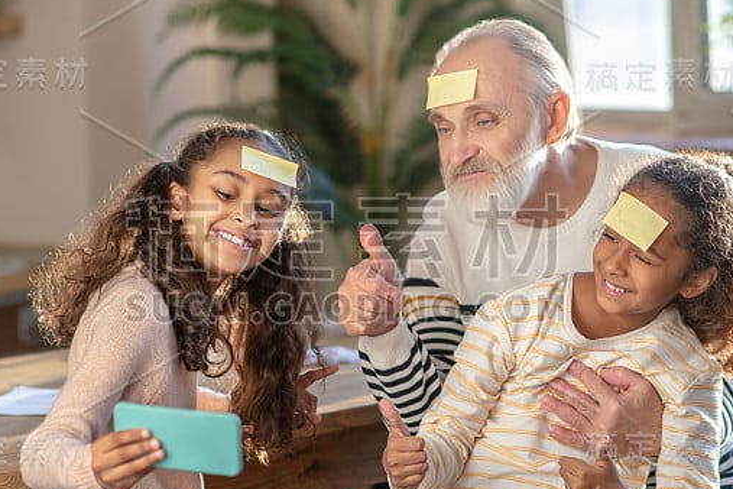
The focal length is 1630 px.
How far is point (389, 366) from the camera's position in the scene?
234cm

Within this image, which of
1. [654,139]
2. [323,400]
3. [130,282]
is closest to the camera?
[130,282]

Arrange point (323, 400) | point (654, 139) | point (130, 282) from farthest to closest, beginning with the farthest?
point (654, 139) → point (323, 400) → point (130, 282)

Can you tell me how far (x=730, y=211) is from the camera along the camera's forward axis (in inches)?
88.1

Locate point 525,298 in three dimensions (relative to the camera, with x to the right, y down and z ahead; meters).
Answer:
(0.22, 0.08, 2.29)

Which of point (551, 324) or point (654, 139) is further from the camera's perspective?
point (654, 139)

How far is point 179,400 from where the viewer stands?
214 centimetres

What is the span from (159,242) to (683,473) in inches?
29.4

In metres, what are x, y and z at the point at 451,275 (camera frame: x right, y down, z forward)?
(0.14, 0.05, 2.61)

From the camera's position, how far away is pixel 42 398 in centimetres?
252

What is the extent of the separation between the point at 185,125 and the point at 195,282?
2191 millimetres

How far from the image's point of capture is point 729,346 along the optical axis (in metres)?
2.27

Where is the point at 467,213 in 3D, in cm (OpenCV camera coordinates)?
(16, -5, 260)

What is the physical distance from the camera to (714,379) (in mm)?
2208

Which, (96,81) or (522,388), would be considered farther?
(96,81)

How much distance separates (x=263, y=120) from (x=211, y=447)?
250 cm

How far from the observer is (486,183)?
2.47 meters

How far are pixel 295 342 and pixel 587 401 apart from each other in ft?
1.42

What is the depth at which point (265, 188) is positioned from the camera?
6.98 feet

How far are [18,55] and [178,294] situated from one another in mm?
2474

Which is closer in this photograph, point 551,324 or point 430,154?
point 551,324

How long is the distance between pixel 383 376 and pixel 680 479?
0.46 meters

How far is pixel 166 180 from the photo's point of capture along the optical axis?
7.18ft
